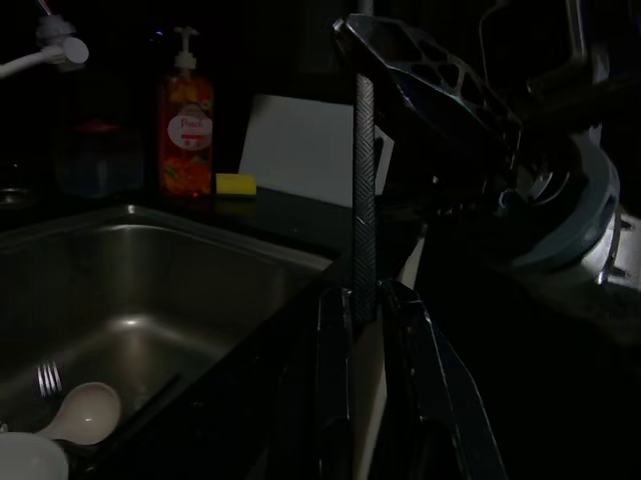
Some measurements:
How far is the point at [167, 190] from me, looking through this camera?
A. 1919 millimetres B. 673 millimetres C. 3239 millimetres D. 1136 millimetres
B.

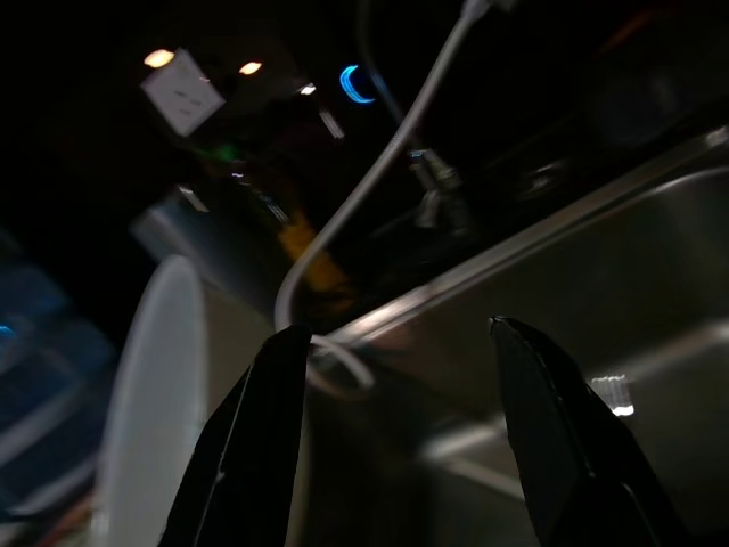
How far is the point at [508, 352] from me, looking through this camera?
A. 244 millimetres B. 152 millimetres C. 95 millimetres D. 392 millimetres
C.

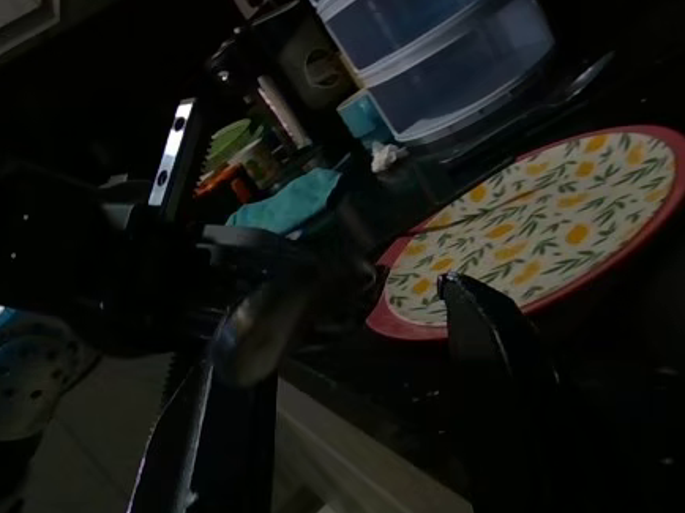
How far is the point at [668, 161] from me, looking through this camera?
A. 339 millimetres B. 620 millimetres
A.

